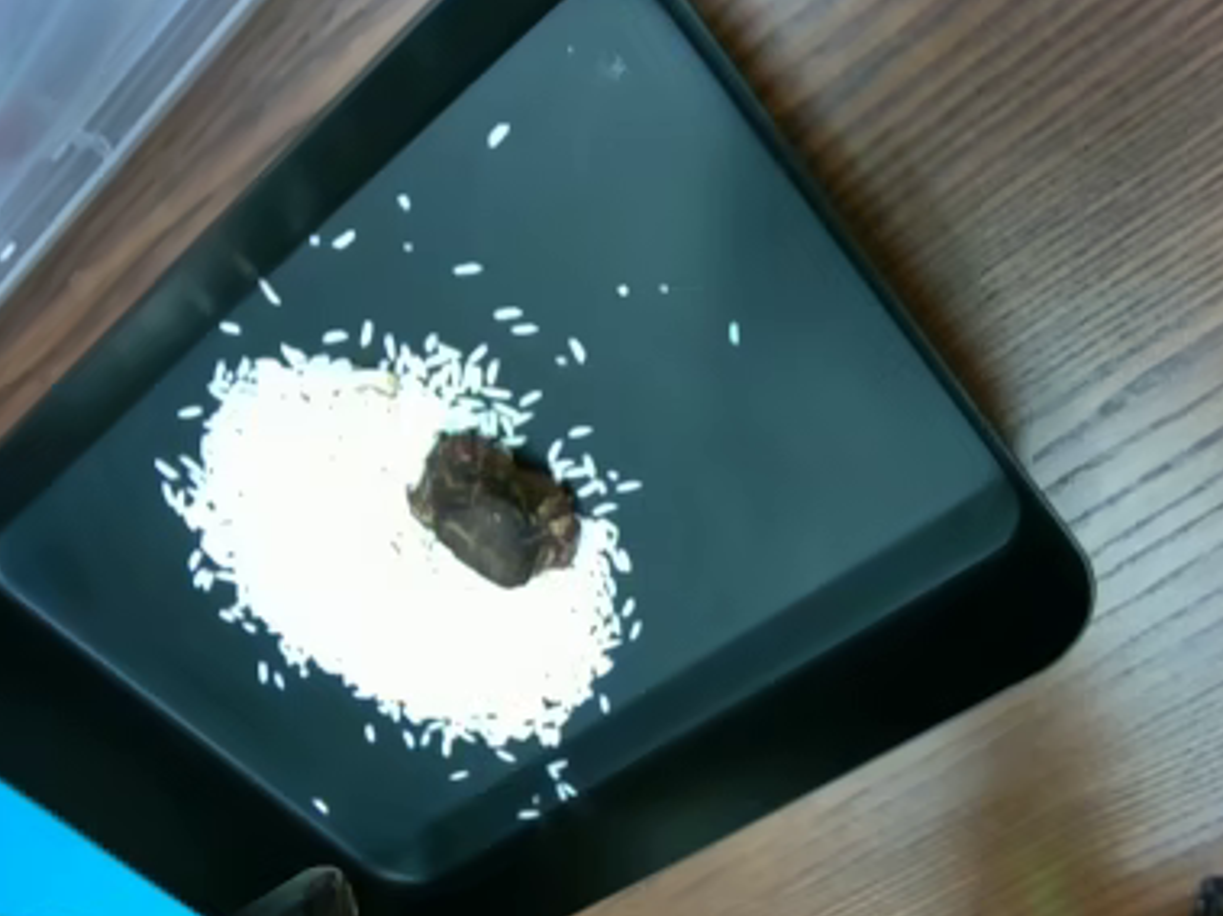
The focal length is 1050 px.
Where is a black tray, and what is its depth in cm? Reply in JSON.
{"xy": [856, 582], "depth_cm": 28.5}
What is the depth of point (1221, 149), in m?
0.225
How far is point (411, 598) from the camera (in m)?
0.293
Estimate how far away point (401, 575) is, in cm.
28.9
